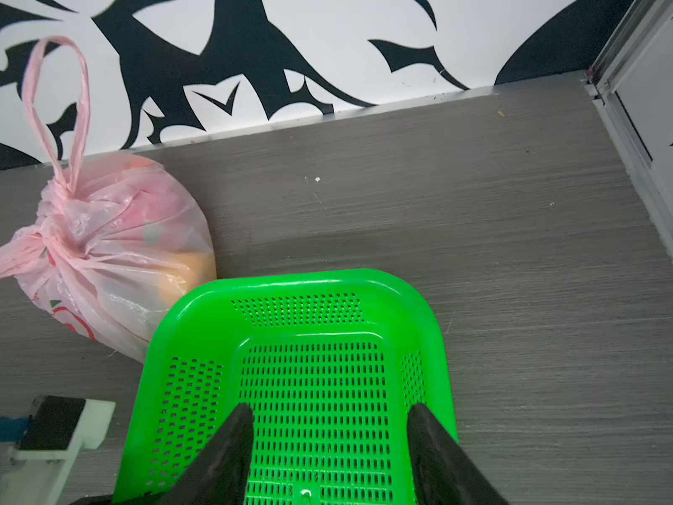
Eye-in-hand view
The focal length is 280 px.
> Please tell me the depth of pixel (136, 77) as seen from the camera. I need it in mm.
approx. 443 mm
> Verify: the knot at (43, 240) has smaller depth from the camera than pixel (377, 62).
yes
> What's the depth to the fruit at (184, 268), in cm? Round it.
approx. 32 cm
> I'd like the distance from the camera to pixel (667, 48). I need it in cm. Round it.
approx. 37 cm
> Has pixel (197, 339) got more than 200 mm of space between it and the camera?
yes
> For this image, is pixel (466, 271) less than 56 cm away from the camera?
yes
